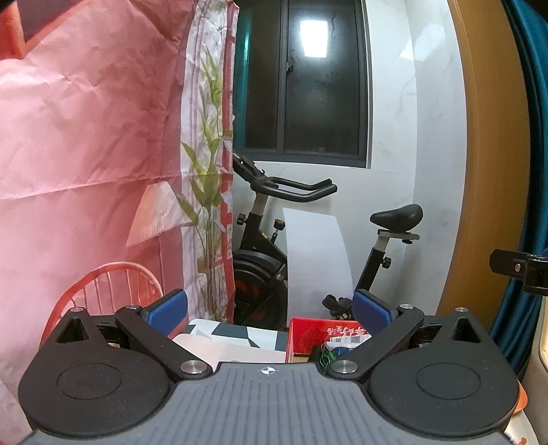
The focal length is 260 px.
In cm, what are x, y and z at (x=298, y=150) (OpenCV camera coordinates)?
(17.3, -47.6, 146.3)

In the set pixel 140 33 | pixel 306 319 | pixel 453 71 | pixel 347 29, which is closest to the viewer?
pixel 140 33

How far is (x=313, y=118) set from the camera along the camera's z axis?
140.3 cm

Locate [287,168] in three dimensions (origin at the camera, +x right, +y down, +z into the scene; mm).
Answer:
(101, -334, 1365)

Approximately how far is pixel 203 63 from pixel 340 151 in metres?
0.989

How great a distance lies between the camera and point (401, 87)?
43.89 inches

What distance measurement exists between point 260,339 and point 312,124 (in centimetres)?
121.7

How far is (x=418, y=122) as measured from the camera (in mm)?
1136

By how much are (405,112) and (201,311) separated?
1.381 meters

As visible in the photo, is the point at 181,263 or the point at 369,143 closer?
the point at 181,263

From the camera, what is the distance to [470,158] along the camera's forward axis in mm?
656

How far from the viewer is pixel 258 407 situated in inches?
1.82

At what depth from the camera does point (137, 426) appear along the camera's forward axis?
3.5 centimetres

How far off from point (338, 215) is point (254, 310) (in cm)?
66.6

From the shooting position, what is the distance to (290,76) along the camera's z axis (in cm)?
137.0

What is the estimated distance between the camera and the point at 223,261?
0.993 metres

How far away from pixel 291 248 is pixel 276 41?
1.330 m

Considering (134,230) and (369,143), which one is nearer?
(134,230)

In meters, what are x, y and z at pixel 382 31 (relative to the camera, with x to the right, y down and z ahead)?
(0.662, -1.158, 1.042)

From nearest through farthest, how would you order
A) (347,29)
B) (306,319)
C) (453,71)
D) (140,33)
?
1. (140,33)
2. (306,319)
3. (453,71)
4. (347,29)

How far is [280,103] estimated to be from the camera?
141.6 cm

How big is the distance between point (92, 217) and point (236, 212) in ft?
2.943

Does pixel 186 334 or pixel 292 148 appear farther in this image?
pixel 292 148
